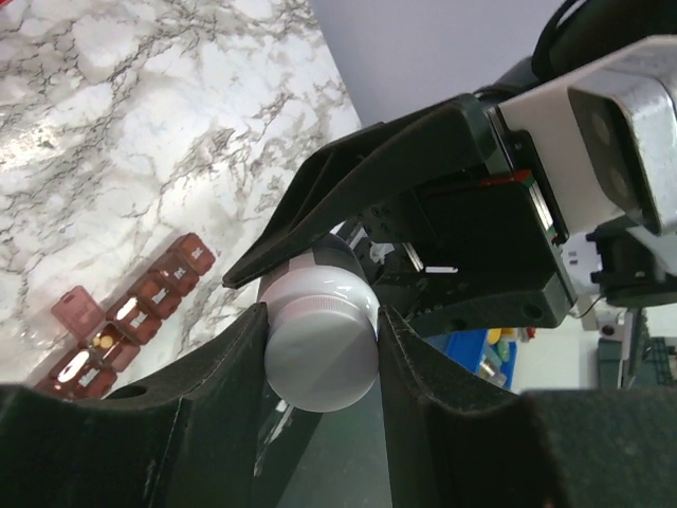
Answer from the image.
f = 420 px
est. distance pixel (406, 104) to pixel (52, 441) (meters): 0.773
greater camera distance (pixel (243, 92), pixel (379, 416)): pixel (379, 416)
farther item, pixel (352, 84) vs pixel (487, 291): pixel (352, 84)
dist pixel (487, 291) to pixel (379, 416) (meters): 0.562
